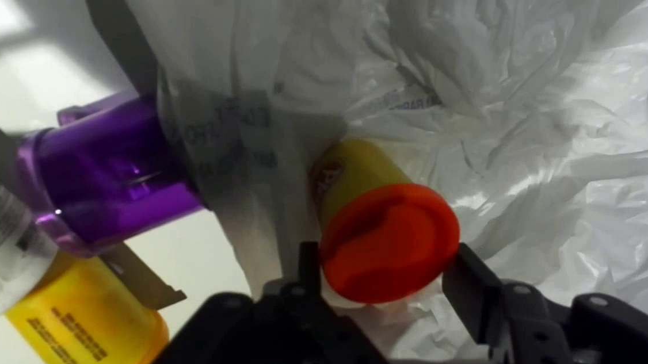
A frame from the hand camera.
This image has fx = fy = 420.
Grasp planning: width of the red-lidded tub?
About 59 mm.
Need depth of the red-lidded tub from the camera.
About 143 mm.
